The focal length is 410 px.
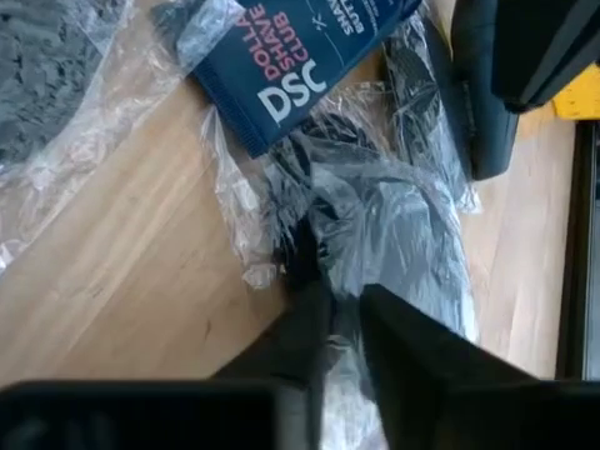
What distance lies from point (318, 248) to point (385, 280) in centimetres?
2.6

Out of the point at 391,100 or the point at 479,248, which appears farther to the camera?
the point at 479,248

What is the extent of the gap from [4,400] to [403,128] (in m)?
0.161

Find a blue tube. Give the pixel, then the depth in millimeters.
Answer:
(289,51), 113 millimeters

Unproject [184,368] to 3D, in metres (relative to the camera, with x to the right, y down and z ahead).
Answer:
(-0.028, 0.035, 0.098)

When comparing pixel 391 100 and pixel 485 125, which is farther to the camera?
pixel 485 125

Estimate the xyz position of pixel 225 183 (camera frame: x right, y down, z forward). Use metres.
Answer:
(-0.020, -0.011, 0.110)

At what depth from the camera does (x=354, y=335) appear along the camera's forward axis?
0.368 ft

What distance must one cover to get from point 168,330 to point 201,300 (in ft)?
0.036

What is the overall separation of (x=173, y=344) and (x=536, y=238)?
0.333 meters

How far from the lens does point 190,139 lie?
104 mm

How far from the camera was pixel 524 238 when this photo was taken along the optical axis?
31.2cm

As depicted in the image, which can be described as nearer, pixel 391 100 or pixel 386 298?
pixel 386 298

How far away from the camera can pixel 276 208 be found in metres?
0.118

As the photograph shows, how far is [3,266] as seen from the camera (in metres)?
0.074

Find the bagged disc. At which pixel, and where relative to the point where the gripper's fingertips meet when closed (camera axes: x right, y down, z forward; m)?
(381, 206), offset (0.016, -0.025, 0.026)

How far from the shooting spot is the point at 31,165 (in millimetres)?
78

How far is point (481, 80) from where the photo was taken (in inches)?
8.20

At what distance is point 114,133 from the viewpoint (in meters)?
0.090
